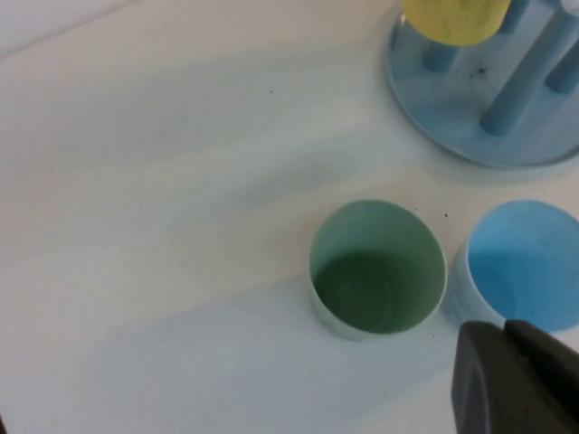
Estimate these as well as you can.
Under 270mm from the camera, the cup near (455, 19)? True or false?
False.
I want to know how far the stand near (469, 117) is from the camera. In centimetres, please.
43.2cm.
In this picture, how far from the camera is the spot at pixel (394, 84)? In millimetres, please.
441mm.
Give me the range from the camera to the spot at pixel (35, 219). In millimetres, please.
395mm.
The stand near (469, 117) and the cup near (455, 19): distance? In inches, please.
3.6in.
